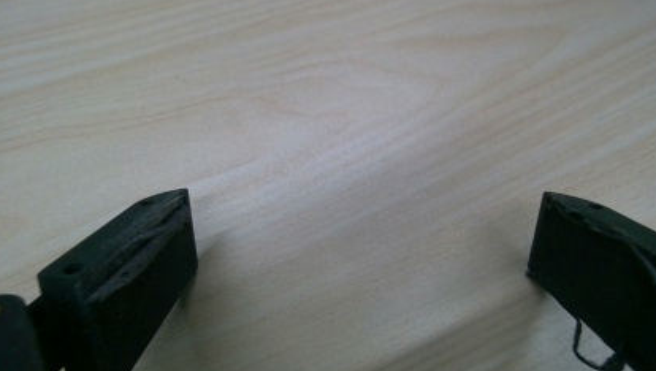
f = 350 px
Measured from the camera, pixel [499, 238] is 4 in away.
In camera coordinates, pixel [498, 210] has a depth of 4 in.
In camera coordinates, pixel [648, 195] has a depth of 4 in.
